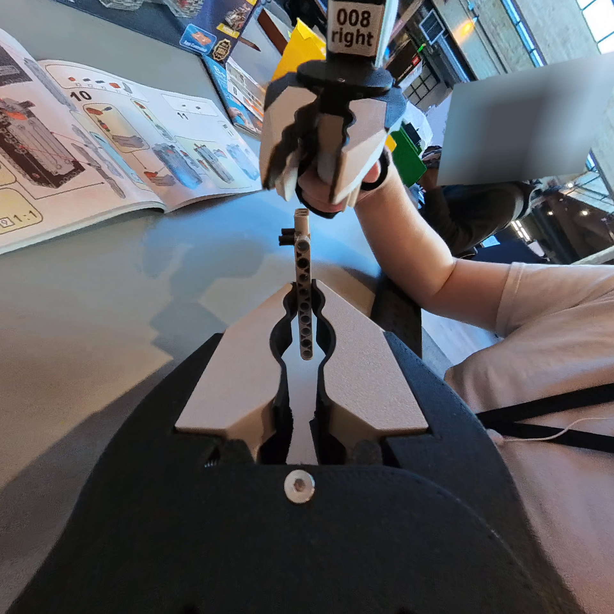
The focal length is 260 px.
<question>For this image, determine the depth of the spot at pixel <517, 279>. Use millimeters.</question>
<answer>357mm</answer>
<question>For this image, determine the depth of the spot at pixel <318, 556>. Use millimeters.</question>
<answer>42mm</answer>
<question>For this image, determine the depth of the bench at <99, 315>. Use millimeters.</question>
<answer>137mm</answer>
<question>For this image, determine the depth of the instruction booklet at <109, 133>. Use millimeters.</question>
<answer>188mm</answer>
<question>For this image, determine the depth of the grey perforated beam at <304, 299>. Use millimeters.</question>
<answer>134mm</answer>
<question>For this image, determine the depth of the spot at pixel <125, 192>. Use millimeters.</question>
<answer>158mm</answer>
